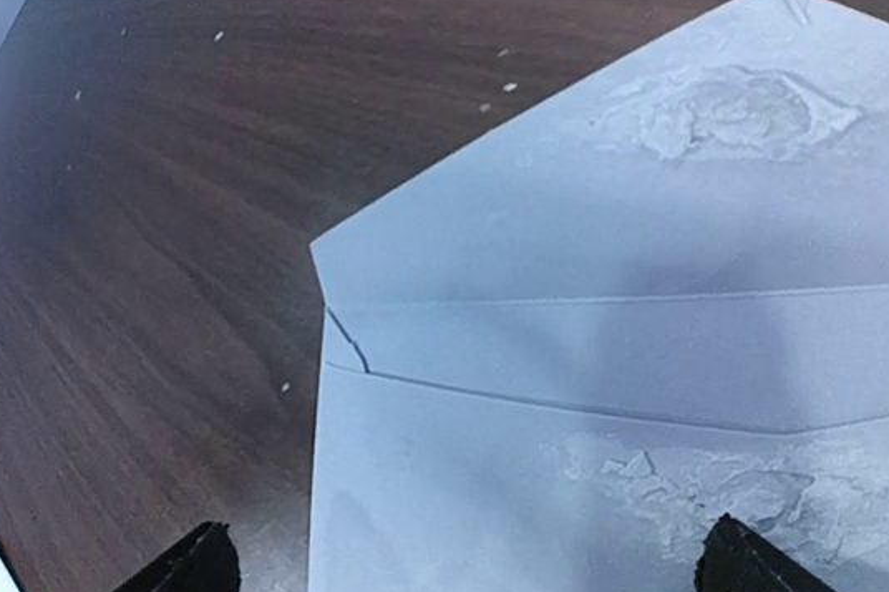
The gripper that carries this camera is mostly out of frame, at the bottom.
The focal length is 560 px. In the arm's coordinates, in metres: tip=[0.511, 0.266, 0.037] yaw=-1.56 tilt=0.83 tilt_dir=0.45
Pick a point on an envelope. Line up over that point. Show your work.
Envelope: pixel (636, 368)
Going straight down, the gripper lands at: (512, 546)
Error right in the picture ≈ 0.028 m
Error up in the picture ≈ 0.037 m
Picture right, in the arm's axes = (cos(yaw), sin(yaw)) = (cos(-1.56), sin(-1.56)) = (0.011, -1.000)
Picture up, in the arm's axes = (-sin(yaw), cos(yaw)) = (1.000, 0.011)
Move = error right × picture right + error up × picture up = 0.028 × (0.011, -1.000) + 0.037 × (1.000, 0.011) = (0.037, -0.028) m
New position = tip + move = (0.511, 0.266) + (0.037, -0.028) = (0.548, 0.238) m
Distance to move = √(0.037² + (-0.028)²) = 0.046 m
Lined up already (within 0.02 m)? 0.046 ≥ 0.02, so no
